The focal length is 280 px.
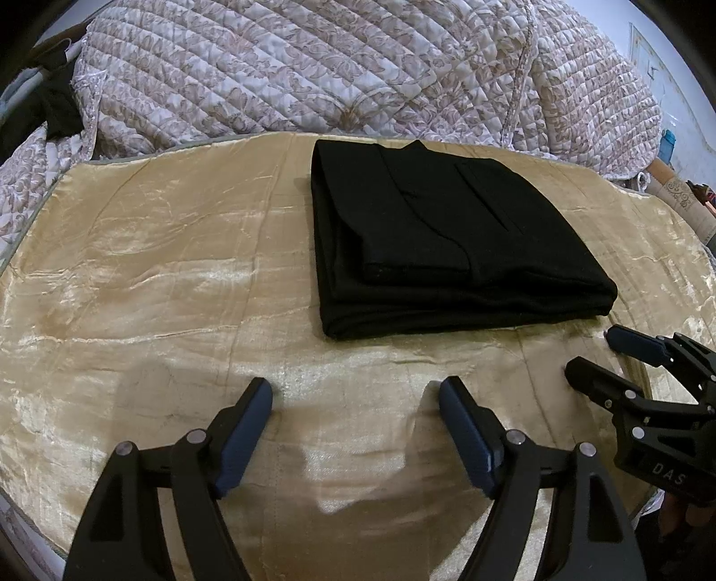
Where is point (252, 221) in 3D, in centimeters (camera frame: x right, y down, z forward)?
(-7.6, -6.4, 18.9)

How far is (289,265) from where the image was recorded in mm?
160

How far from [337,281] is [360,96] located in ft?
1.165

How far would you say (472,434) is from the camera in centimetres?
7.5

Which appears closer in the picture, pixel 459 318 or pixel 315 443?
pixel 315 443

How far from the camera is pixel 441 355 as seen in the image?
0.412 ft

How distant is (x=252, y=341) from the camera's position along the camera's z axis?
0.128 m

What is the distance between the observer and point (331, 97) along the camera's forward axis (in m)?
0.314

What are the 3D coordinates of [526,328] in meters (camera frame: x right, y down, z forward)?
(0.100, 0.013, 0.137)

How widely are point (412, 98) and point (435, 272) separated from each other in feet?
1.228

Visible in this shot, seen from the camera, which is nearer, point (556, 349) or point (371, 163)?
point (556, 349)

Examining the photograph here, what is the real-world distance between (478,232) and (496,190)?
7.4 cm

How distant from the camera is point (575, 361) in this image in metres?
0.115

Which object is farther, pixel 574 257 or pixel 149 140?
pixel 149 140

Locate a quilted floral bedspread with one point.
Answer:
(358, 67)

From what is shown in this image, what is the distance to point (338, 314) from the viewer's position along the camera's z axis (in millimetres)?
121

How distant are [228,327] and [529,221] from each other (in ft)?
0.694

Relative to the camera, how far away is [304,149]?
28.2cm

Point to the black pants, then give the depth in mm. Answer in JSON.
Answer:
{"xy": [448, 242], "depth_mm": 127}

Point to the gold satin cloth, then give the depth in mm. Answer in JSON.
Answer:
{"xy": [157, 277], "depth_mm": 153}
